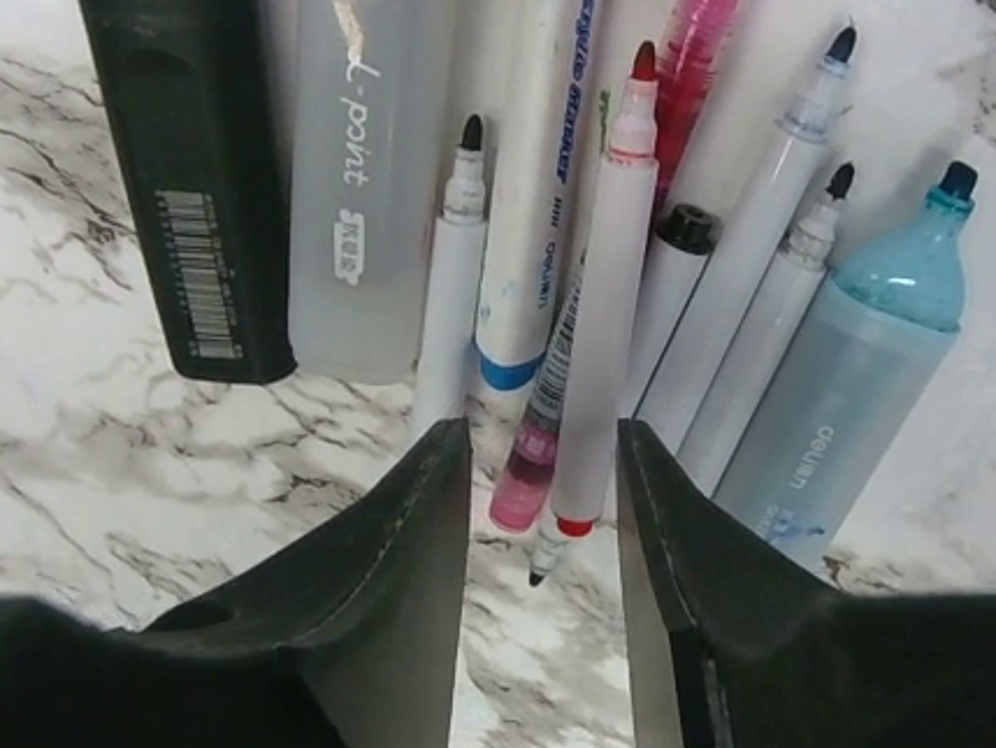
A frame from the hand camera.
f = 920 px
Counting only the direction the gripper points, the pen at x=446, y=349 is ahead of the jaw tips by 0.019 m.
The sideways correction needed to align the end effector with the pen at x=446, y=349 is 0.017 m to the left.
